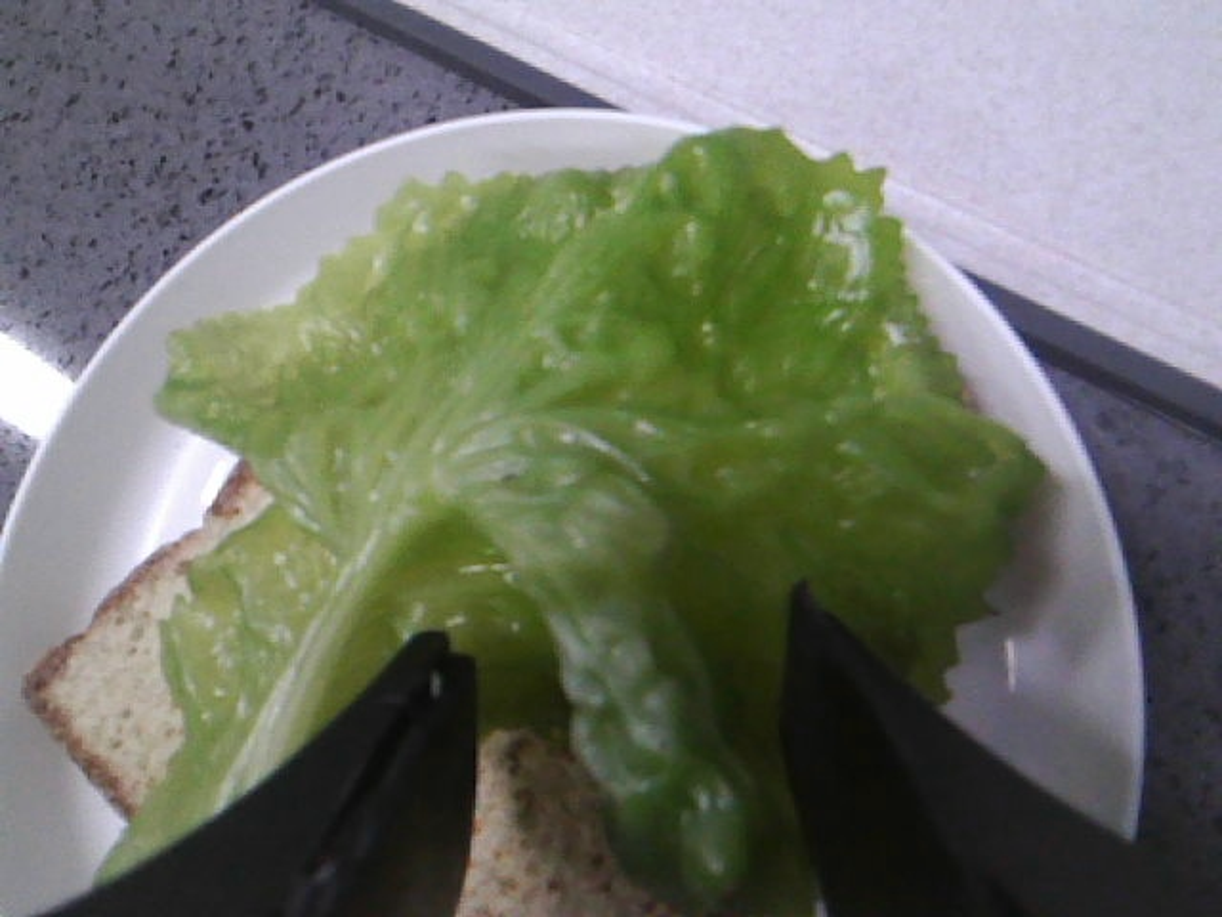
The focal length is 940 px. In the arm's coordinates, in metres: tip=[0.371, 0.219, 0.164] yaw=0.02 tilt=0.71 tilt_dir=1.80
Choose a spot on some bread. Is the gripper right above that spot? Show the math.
Bread: pixel (541, 854)
Where the gripper would land: (629, 694)
Gap right in the picture ~ -0.018 m
Gap up in the picture ~ -0.020 m
Picture right, in the arm's axes = (cos(yaw), sin(yaw)) = (cos(0.02), sin(0.02)) = (1.000, 0.020)
Picture up, in the arm's axes = (-sin(yaw), cos(yaw)) = (-0.020, 1.000)
Move = gap right * picture right + gap up * picture up = -0.018 * (1.000, 0.020) + (-0.020) * (-0.020, 1.000) = (-0.018, -0.020) m
Target = tip + move = (0.371, 0.219) + (-0.018, -0.020) = (0.353, 0.199) m
Length of the move = sqrt((-0.018)**2 + (-0.020)**2) = 0.027 m
Lined up (within 0.02 m)? 0.027 >= 0.02, so no
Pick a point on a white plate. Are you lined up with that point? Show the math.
White plate: pixel (1045, 682)
Where the gripper would land: (629, 694)
Gap right in the picture ~ 0.055 m
Gap up in the picture ~ 0.002 m
Picture right, in the arm's axes = (cos(yaw), sin(yaw)) = (cos(0.02), sin(0.02)) = (1.000, 0.020)
Picture up, in the arm's axes = (-sin(yaw), cos(yaw)) = (-0.020, 1.000)
Move = gap right * picture right + gap up * picture up = 0.055 * (1.000, 0.020) + 0.002 * (-0.020, 1.000) = (0.055, 0.003) m
Target = tip + move = (0.371, 0.219) + (0.055, 0.003) = (0.426, 0.222) m
Length of the move = sqrt(0.055**2 + 0.003**2) = 0.055 m
Lined up (within 0.02 m)? 0.055 >= 0.02, so no
